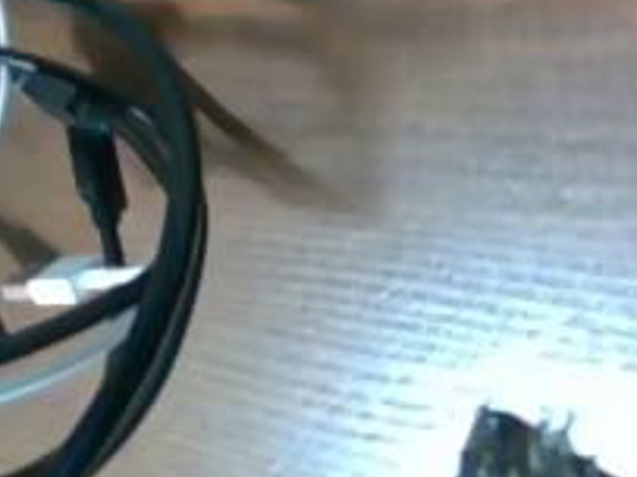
the spot at (516,108) depth: 23cm
the spot at (296,130) depth (from camera): 25cm
lens-to-spot at (337,249) distance: 25cm
larger camera distance the spot at (600,312) or the spot at (199,340): the spot at (199,340)
the spot at (535,299) distance from lens: 23cm
